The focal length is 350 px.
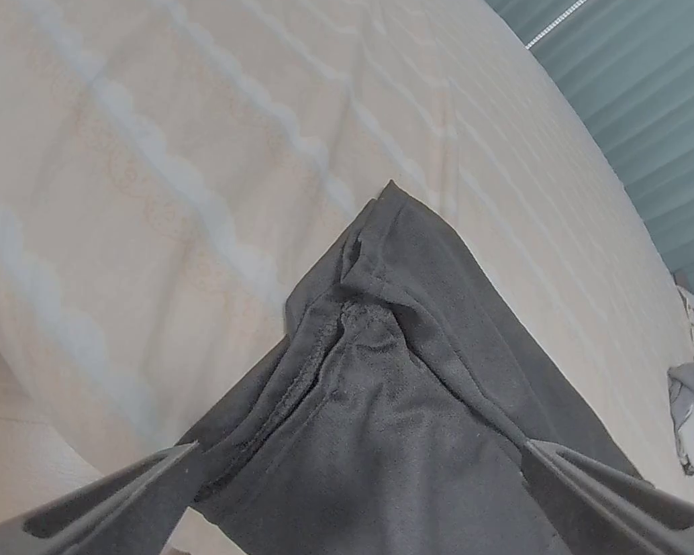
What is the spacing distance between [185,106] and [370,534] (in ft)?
0.75

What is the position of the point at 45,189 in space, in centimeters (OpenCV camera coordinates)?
(-12.5, -3.6, 11.5)

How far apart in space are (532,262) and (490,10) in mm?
1018

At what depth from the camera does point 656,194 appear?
1192mm

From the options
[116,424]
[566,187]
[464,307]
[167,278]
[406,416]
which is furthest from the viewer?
[566,187]

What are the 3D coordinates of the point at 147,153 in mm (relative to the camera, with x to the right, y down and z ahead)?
(-93, -58, 145)

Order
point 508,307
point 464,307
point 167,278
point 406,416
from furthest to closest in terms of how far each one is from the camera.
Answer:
point 508,307 > point 464,307 > point 406,416 > point 167,278

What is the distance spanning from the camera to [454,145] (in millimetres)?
297

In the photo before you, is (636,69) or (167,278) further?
(636,69)

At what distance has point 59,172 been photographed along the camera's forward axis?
0.12 meters

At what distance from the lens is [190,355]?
0.13 m

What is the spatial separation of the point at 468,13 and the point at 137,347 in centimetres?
88.0

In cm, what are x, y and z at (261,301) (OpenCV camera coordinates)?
(-3.8, 1.1, 15.3)

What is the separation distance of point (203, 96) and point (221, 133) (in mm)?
28

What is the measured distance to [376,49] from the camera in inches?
11.92

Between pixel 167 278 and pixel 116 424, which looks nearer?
pixel 116 424

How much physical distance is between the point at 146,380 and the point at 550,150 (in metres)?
0.64

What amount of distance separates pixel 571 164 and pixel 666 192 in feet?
3.74

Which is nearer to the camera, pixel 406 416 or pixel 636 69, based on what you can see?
pixel 406 416

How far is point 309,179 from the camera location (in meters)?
0.19

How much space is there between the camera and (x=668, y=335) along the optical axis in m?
0.66

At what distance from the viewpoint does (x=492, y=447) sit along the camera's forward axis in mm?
182

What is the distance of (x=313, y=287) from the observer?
165 mm
